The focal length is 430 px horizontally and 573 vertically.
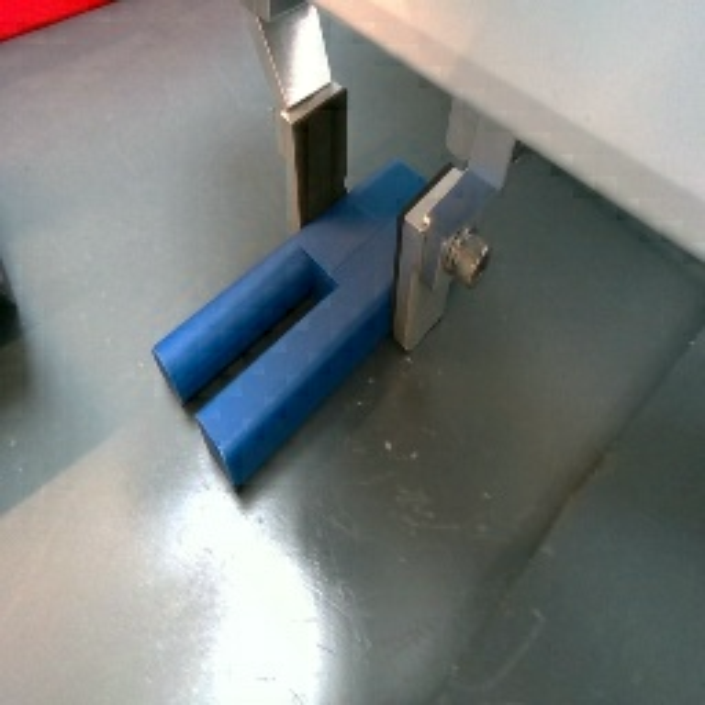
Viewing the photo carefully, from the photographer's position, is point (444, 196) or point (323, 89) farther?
point (323, 89)

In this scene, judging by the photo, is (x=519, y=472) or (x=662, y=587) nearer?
(x=662, y=587)

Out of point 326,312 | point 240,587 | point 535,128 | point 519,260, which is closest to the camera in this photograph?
point 535,128

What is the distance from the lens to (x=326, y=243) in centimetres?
14.4

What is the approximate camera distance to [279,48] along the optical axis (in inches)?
4.92

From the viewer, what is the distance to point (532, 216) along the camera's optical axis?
17.0 cm

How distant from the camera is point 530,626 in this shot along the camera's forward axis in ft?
0.289

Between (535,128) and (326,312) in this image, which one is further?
(326,312)

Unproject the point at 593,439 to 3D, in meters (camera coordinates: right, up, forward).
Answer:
(0.073, -0.019, 0.126)

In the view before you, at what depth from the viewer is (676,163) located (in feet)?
0.190

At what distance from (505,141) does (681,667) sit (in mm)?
84

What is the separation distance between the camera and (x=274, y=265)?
0.141 m

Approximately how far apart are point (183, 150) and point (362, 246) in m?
0.095

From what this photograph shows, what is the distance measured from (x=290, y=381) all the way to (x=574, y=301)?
0.103 meters

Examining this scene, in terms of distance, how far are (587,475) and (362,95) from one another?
15.9cm

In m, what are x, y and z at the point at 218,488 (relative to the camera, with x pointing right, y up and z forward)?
(-0.034, -0.028, 0.116)

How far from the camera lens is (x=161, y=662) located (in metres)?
0.097

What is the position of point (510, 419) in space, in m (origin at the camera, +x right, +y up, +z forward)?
(0.050, -0.015, 0.128)

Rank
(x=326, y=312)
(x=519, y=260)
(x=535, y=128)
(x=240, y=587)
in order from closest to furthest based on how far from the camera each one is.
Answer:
(x=535, y=128)
(x=240, y=587)
(x=326, y=312)
(x=519, y=260)

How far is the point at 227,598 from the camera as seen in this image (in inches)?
4.08

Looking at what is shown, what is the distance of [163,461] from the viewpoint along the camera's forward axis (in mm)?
119

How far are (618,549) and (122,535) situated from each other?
0.386 feet

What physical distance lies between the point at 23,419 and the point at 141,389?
0.033 metres
